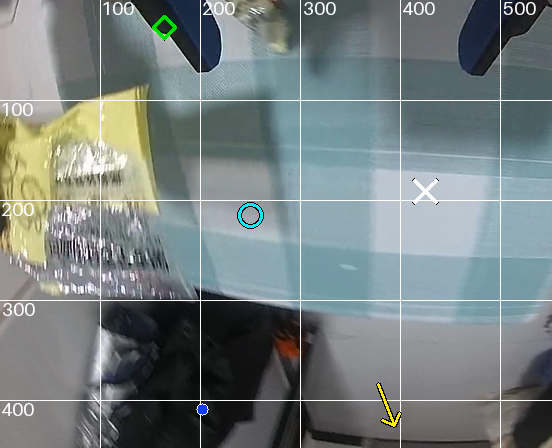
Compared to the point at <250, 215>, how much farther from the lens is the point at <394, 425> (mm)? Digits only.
1378
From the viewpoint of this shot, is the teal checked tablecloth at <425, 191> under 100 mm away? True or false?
false
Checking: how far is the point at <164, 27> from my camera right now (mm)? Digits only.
80
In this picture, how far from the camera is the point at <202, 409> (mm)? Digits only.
400
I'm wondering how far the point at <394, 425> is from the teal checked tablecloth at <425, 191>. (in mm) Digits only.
1943
